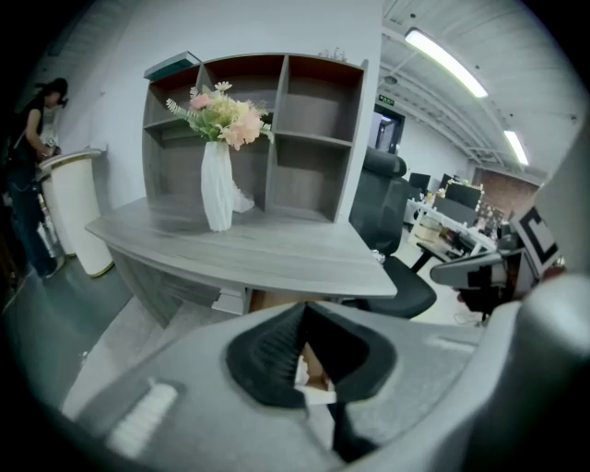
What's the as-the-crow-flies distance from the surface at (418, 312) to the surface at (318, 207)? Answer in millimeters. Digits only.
760
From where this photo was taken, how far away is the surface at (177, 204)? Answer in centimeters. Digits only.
47.4
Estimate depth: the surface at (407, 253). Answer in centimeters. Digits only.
202.4
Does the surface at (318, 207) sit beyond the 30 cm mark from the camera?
Yes.
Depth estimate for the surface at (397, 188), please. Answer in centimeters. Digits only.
86.1
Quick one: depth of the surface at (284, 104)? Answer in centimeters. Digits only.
40.4
